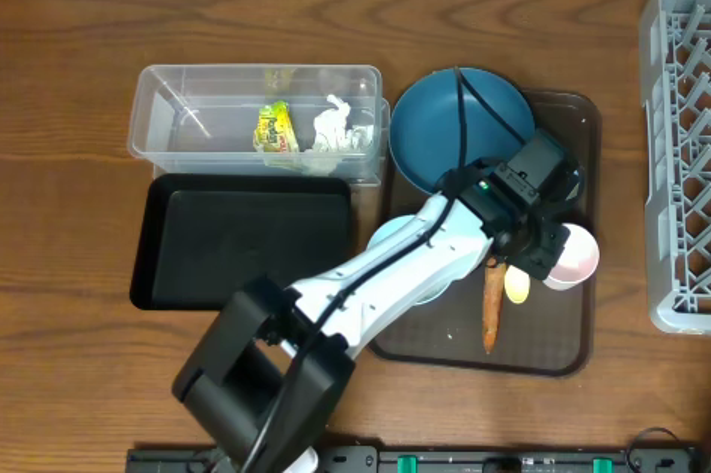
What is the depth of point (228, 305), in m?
0.448
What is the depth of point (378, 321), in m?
0.486
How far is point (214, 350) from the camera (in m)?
0.455
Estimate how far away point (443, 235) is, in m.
0.545
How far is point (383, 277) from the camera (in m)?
0.495
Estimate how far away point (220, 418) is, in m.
0.458
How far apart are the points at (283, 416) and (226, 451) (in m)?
0.060
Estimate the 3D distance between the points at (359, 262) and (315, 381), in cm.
10.0
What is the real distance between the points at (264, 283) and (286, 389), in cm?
7.0
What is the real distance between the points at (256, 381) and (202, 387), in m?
0.036
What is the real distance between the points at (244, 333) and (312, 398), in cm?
6.3
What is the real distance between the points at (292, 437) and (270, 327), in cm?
8.4
